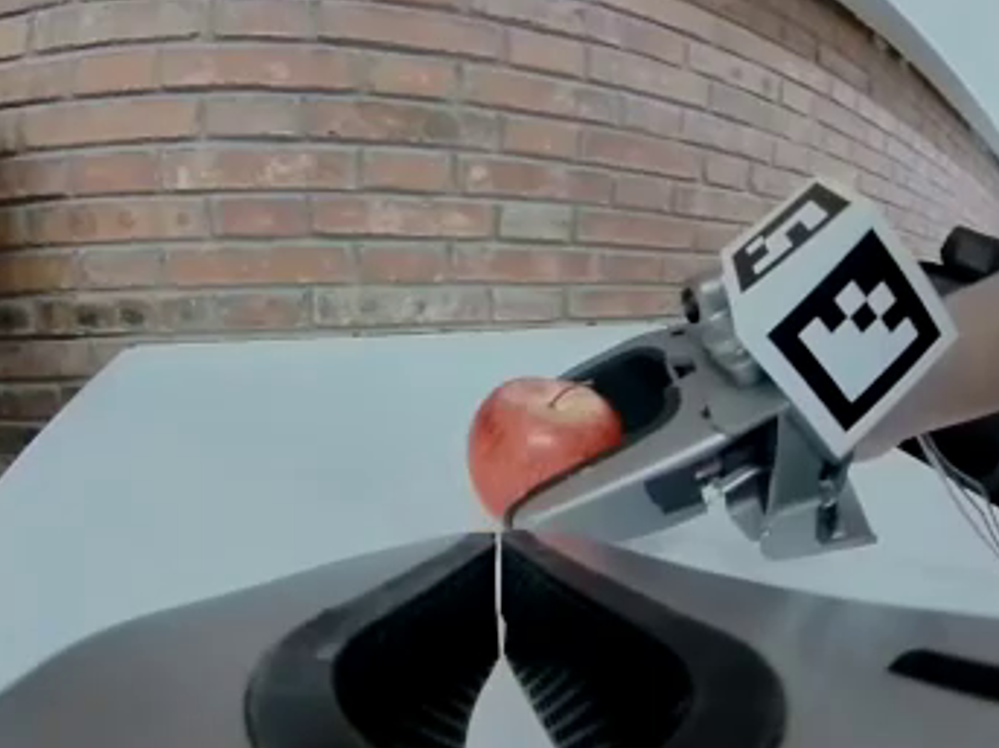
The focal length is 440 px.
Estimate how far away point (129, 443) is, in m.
0.29
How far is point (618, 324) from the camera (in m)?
0.72
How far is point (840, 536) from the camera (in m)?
0.17
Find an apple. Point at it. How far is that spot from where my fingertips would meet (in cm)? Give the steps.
Where the fingertips would meet: at (530, 536), depth ≈ 11.0 cm
Apple: at (534, 443), depth ≈ 18.5 cm
Ahead = object depth − fingertip depth = 18.5 − 11.0 = 7.5 cm
Right of the fingertips ≈ 0.7 cm
Down from the fingertips ≈ -0.6 cm
Total distance = √(ahead² + right² + down²) = √(7.5² + 0.7² + (-0.6)²) = 7.6 cm
